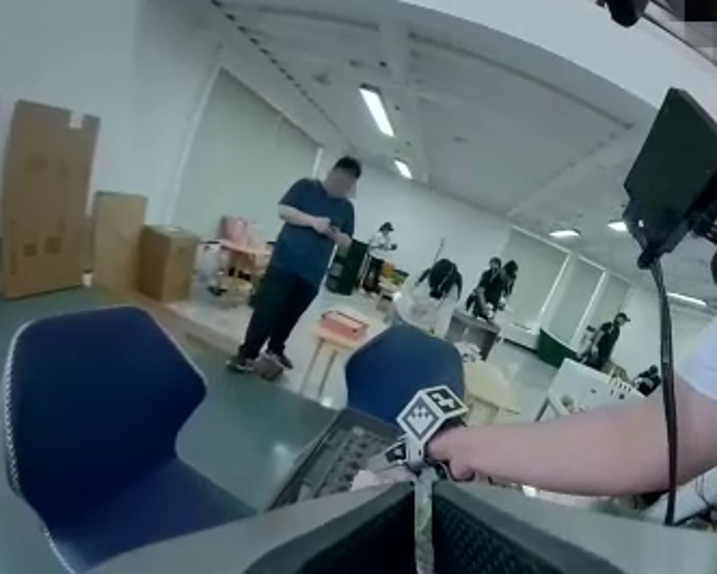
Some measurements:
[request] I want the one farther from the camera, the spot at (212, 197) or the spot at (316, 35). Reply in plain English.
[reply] My answer is the spot at (212, 197).
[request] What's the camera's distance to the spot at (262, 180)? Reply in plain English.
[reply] Its depth is about 5.15 m.
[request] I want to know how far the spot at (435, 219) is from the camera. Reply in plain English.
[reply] Estimated at 5.25 m.
